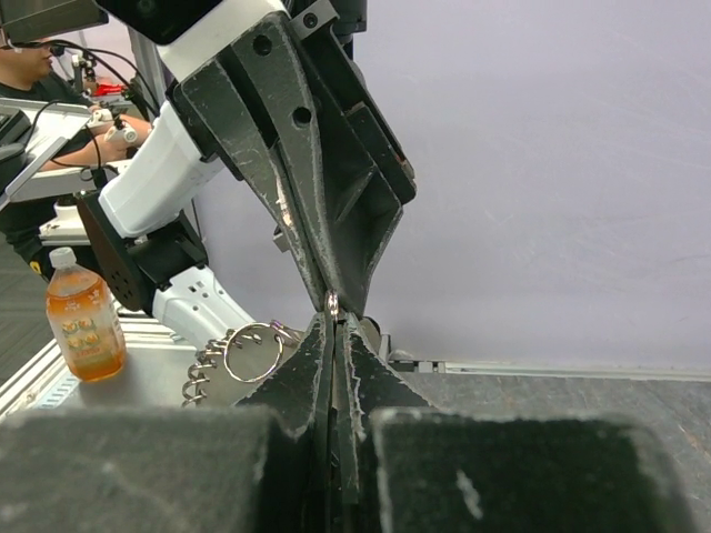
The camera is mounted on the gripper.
Looking through the camera, pixel (378, 164) is about 21.6 cm away.
The distance of pixel (474, 120) from pixel (401, 459) is about 63.4 cm.
Going straight from pixel (654, 268) to pixel (378, 164) covers 62.0 cm.
Straight-line distance, pixel (102, 161) to pixel (569, 355): 74.7 cm.
Relative to the camera, pixel (401, 459) sits at a depth of 3.2 cm.
Pixel (569, 355) appears at a camera distance of 76.5 cm.
